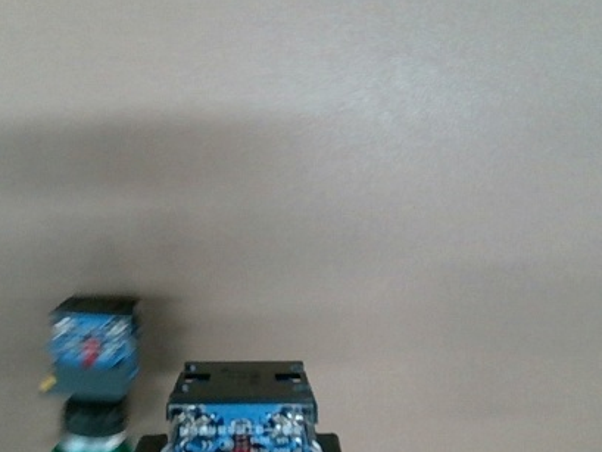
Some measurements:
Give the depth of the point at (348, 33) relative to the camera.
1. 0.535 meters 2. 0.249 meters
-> 2
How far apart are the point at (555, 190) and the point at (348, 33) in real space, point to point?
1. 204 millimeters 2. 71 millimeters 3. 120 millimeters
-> 3
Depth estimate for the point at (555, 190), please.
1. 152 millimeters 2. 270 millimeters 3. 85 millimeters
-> 2
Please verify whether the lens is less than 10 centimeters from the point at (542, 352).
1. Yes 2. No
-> 2
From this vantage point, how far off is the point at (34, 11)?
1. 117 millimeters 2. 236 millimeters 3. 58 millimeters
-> 2
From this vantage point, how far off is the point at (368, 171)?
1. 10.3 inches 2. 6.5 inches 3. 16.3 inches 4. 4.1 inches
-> 1
